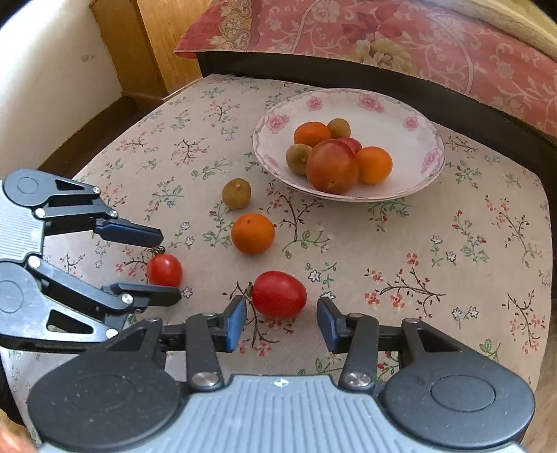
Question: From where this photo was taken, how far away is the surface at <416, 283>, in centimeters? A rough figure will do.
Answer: Depth: 17 cm.

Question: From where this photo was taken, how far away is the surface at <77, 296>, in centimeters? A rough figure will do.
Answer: Depth: 11 cm.

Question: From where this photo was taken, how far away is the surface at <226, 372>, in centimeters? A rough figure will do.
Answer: Depth: 15 cm.

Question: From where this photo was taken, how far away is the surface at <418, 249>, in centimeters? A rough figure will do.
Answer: Depth: 18 cm.

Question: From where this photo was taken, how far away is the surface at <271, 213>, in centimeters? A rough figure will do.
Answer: Depth: 22 cm.

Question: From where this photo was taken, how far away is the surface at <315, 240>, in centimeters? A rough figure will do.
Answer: Depth: 20 cm.

